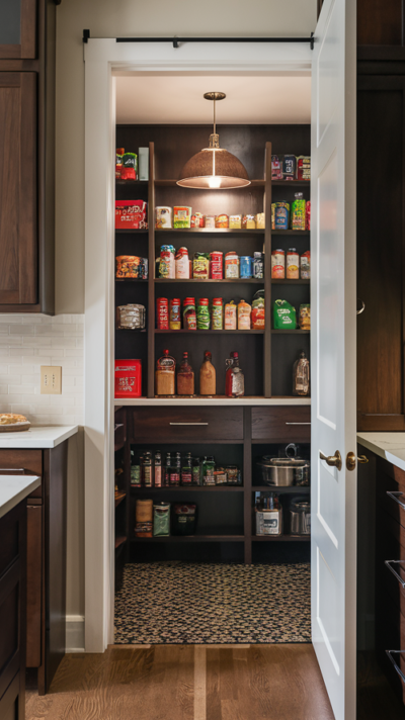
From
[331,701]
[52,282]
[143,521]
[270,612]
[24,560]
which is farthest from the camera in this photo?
[143,521]

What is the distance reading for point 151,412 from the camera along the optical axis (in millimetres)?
3852

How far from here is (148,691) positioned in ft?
7.91

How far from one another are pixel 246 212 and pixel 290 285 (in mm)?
553

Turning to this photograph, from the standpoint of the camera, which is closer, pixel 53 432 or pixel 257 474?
pixel 53 432

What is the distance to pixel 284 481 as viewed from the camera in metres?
3.92

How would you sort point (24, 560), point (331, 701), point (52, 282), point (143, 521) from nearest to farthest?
point (24, 560)
point (331, 701)
point (52, 282)
point (143, 521)

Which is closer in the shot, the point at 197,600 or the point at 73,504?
the point at 73,504

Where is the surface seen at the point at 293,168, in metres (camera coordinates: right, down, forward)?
(0.55, -1.17, 4.04)

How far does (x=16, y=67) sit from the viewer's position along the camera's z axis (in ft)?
8.19

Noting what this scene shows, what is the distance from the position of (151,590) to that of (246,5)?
110 inches

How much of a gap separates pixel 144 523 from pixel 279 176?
225 cm

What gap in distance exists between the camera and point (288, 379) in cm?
426

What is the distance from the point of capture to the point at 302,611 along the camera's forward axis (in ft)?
10.4

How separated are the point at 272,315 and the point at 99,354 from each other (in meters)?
1.62

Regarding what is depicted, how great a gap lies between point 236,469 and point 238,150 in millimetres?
2033

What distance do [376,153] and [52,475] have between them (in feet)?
5.72

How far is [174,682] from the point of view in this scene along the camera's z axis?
2483mm

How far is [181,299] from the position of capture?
13.9 feet

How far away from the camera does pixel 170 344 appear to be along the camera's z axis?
427 centimetres

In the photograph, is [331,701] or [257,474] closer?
[331,701]

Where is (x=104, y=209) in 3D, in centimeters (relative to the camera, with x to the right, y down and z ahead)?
(-39, -61, 270)

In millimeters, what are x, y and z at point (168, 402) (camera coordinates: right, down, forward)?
(-193, 247, 3825)
